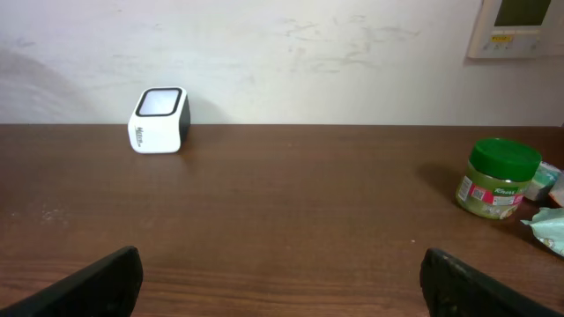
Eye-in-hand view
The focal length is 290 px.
longest dimension the green-lidded jar at pixel <504, 162>
Reply in plain English.
I'd say 0.098 m.

